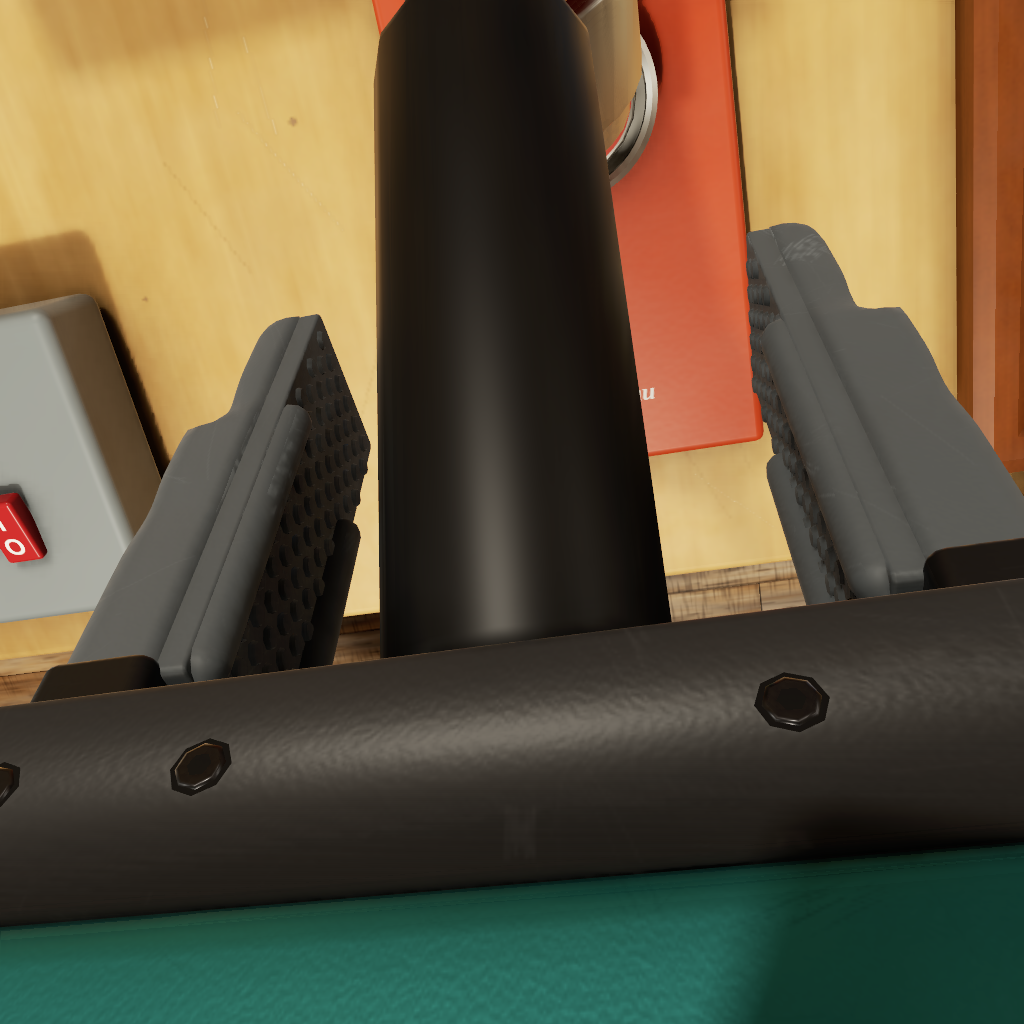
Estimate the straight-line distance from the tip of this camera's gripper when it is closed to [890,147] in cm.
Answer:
27.9

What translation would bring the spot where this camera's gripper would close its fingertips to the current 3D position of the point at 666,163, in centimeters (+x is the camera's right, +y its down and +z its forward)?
(5.6, -10.9, 20.0)

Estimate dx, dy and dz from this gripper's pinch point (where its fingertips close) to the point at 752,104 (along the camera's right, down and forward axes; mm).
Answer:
(91, -134, 205)

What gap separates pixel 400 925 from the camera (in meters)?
0.054

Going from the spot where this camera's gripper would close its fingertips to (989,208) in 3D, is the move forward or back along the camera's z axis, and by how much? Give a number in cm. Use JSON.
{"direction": "forward", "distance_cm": 19.3}

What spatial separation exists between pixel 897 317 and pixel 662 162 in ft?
0.876

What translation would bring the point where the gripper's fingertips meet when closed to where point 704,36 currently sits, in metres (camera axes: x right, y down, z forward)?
(0.066, -0.149, 0.182)

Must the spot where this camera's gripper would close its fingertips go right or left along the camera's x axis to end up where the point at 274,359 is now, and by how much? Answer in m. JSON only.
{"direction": "left", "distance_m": 0.041}

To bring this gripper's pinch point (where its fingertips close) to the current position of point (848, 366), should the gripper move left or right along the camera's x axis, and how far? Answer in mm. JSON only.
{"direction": "right", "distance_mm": 34}

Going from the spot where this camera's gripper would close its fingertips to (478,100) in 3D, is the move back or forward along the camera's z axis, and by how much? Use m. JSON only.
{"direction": "back", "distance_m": 0.051}

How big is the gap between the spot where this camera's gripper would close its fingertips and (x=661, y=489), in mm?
281

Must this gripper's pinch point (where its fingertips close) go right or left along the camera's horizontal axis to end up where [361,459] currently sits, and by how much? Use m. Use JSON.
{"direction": "left", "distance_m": 0.031}

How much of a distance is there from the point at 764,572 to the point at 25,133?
122.8 cm

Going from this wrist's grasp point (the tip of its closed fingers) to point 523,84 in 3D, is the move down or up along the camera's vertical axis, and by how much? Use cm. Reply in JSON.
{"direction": "up", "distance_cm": 2.1}

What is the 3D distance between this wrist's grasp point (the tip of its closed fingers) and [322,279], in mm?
275

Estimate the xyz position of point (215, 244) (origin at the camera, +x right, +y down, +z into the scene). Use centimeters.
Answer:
(-13.2, -11.9, 39.8)

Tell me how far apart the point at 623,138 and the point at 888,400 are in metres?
0.275

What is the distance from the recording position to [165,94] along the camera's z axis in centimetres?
37.5

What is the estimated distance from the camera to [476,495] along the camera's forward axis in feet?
0.270

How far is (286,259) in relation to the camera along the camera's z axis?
0.398 m
